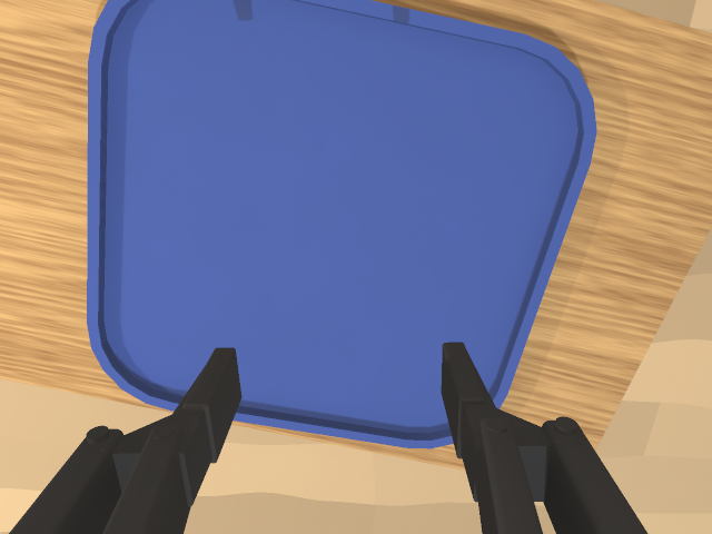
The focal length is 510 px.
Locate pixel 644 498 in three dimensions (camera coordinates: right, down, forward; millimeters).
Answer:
(207, 166, 363)

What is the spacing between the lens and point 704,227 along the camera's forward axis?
0.29 metres

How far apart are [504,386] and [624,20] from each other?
0.693 feet

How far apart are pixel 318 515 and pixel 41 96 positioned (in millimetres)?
320

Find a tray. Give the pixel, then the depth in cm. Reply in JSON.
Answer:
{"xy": [324, 204], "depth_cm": 28.2}

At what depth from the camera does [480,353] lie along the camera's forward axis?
0.32 m

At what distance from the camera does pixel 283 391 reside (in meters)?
0.33

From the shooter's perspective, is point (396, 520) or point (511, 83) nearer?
point (511, 83)

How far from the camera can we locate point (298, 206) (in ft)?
0.93

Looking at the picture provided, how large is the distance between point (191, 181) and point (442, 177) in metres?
0.14

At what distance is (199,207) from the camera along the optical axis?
28.3 cm

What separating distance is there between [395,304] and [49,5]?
23.7 cm

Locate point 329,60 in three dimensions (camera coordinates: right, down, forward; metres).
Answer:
(-0.013, -0.104, 0.255)

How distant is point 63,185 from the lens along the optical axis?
0.28 meters

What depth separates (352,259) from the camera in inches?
11.57

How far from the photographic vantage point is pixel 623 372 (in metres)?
0.33

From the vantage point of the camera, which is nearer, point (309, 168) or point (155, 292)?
point (309, 168)

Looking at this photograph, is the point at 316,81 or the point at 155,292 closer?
the point at 316,81
